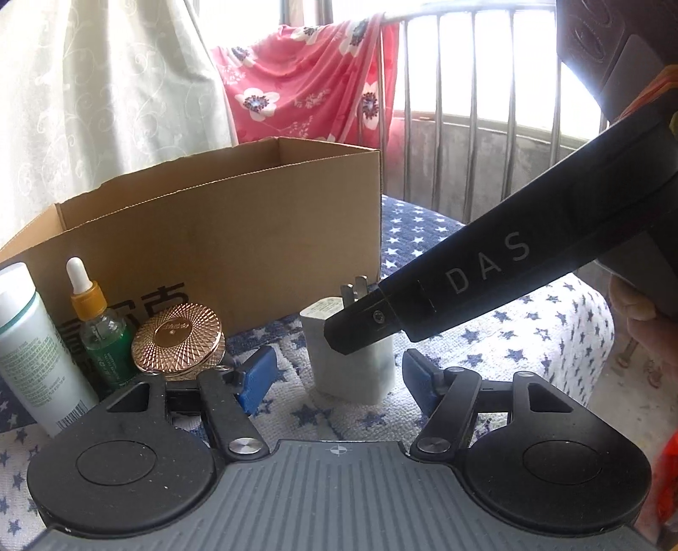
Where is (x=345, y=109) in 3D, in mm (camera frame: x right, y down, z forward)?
(17, -707, 1170)

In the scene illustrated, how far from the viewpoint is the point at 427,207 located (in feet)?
3.967

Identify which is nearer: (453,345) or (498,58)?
(453,345)

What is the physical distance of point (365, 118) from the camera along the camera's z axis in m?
1.241

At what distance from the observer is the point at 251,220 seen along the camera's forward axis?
17.9 centimetres

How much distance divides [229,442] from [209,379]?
3.4 cm

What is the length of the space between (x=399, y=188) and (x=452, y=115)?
413 mm

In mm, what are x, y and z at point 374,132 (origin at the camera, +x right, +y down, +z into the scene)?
(142, -640, 1250)

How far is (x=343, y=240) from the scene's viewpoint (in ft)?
0.730

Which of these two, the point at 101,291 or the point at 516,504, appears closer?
the point at 516,504

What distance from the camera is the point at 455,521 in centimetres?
4.0

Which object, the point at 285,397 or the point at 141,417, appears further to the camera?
the point at 285,397

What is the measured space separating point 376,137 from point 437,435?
1363 millimetres

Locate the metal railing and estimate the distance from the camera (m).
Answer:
(472,107), 0.857 m

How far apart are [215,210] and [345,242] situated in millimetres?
95

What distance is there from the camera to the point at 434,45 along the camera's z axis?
843mm

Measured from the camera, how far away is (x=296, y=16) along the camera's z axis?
1413mm

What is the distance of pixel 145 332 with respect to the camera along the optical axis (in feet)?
0.512
